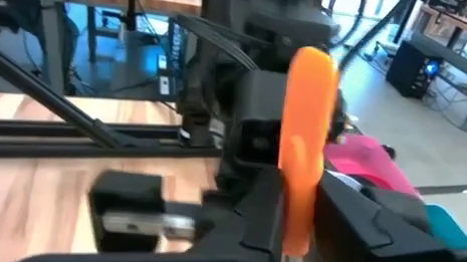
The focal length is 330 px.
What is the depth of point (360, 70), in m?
3.74
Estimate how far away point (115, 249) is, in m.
0.18
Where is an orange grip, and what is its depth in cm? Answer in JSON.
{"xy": [309, 143], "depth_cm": 9.4}
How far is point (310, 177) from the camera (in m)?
0.10
